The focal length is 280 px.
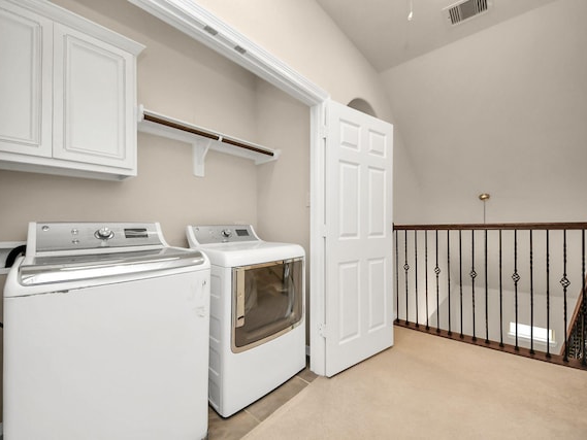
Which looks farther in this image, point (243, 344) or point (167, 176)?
point (167, 176)

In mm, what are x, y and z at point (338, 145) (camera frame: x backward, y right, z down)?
(-2079, 336, -546)

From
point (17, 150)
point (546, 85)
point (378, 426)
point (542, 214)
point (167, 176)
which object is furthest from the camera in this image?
point (542, 214)

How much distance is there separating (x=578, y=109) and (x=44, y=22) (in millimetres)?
4188

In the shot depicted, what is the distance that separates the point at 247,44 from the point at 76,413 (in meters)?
1.80

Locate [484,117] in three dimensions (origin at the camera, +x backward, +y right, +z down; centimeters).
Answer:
(-309, 211, -113)

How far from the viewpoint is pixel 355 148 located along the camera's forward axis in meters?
2.20

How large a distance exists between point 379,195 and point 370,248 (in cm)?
46

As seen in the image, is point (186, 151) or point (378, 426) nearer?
point (378, 426)

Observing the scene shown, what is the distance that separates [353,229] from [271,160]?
3.36ft

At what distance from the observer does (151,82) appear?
201cm

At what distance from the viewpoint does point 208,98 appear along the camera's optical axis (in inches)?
93.3

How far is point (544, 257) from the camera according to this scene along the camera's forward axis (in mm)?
3772

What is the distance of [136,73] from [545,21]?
10.5 ft

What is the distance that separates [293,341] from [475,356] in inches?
59.8

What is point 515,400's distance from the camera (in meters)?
1.71

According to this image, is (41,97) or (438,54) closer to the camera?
(41,97)

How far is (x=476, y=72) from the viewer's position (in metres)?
2.78

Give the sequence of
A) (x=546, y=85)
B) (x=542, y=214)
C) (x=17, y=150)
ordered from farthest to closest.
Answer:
(x=542, y=214)
(x=546, y=85)
(x=17, y=150)

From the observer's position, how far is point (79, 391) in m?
1.05

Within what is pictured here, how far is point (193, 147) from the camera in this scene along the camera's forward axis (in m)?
2.25

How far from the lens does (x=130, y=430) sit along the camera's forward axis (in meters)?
1.17

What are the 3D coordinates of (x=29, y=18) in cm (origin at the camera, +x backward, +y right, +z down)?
(-132, -120, -92)
